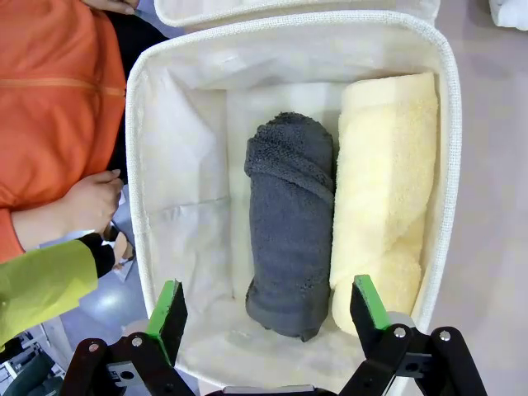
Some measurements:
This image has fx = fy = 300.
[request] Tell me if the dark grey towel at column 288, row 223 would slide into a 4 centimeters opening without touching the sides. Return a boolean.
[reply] False
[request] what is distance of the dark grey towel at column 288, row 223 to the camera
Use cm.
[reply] 24.4 centimeters from the camera.
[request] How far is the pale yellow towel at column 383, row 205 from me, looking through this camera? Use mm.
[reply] It's about 203 millimeters away.
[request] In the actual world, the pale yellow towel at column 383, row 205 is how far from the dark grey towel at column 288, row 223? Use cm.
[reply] Estimated: 7.8 centimeters.
